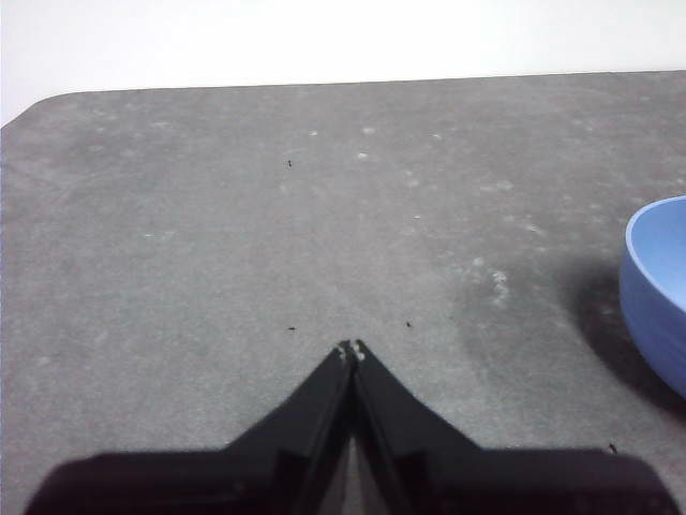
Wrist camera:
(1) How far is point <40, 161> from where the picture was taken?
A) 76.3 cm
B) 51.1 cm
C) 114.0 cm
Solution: B) 51.1 cm
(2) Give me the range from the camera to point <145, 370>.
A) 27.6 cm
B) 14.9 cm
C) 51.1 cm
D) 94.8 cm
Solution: A) 27.6 cm
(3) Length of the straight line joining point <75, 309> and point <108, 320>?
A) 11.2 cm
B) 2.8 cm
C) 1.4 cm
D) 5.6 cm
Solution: B) 2.8 cm
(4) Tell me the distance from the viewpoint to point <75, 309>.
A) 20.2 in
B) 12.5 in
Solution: B) 12.5 in
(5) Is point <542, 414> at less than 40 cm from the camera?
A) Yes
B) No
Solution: A) Yes
